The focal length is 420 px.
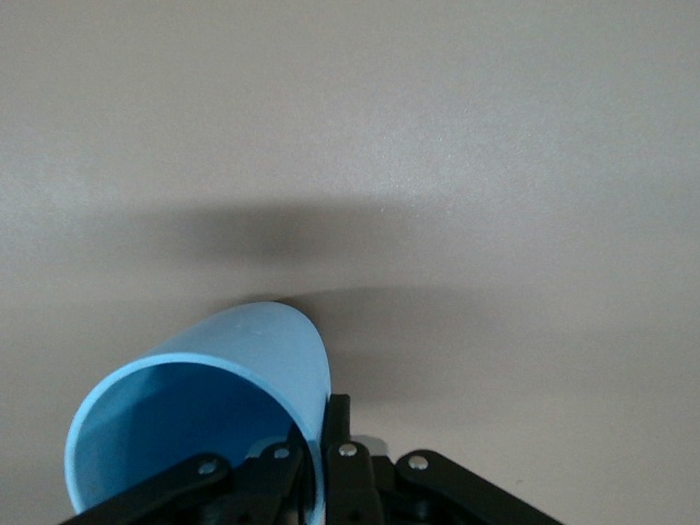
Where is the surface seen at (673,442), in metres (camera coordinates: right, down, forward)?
(0.180, 0.100, 0.236)

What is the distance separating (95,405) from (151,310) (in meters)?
0.120

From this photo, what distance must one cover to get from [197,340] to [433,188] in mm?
142

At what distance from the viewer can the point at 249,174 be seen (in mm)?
219

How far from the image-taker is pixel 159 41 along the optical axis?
0.210 metres

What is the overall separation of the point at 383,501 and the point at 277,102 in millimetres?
184

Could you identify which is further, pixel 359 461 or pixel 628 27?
pixel 628 27

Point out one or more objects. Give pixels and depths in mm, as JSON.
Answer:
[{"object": "cup", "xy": [209, 410], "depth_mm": 188}]

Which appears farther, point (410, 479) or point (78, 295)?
point (78, 295)

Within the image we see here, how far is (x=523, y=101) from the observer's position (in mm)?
211

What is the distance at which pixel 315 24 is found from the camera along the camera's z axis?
208 mm

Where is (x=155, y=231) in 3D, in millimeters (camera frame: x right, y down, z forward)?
(-105, -18, 225)

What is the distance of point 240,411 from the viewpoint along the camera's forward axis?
202 millimetres

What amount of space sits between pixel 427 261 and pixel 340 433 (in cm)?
11.6

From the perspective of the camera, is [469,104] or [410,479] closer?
[410,479]

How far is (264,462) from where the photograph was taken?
0.114 m

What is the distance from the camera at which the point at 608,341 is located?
0.228 m

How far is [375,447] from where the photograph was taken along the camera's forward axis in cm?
24.1
